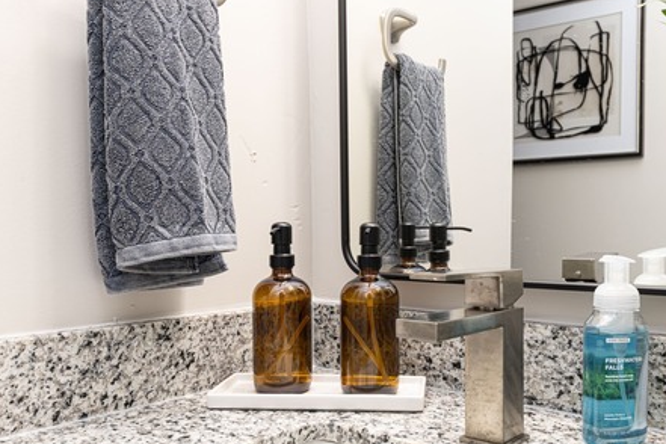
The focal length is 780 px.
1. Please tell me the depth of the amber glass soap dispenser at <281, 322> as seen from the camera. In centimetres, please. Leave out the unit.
91.2
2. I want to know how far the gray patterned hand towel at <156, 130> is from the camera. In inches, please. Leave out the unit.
32.7
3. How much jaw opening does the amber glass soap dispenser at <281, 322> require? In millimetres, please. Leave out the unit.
66
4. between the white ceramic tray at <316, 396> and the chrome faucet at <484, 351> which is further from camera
white ceramic tray
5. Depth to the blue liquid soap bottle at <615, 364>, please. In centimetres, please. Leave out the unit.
72.5
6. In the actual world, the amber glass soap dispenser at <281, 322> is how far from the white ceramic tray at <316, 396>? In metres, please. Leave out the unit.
0.095
